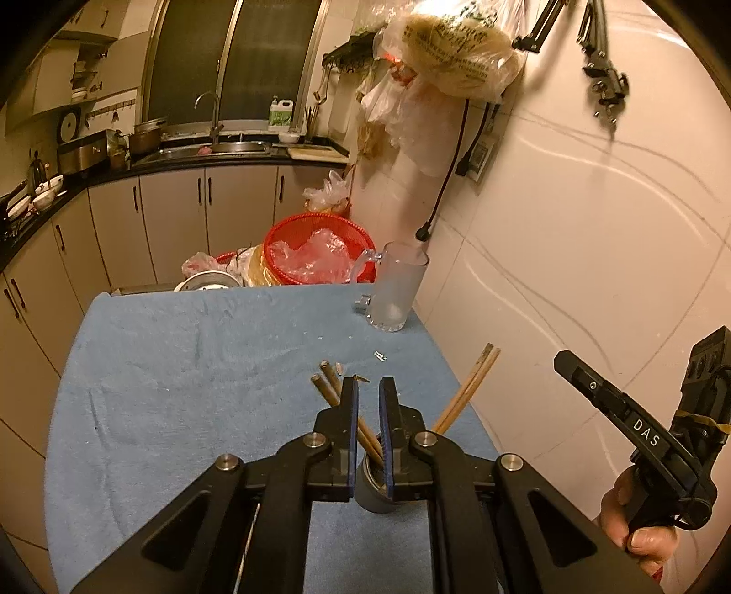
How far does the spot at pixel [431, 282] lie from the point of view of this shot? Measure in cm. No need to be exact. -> 71 centimetres, roughly.
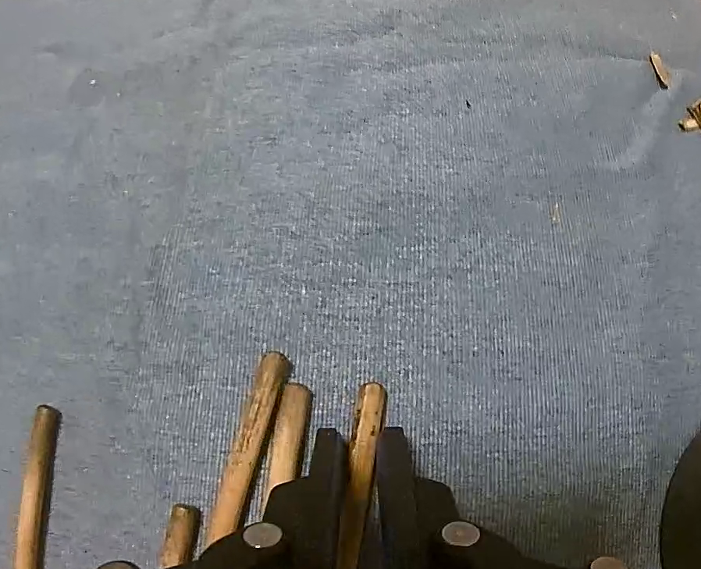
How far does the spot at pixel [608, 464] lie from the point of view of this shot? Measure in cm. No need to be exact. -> 11 centimetres, roughly.
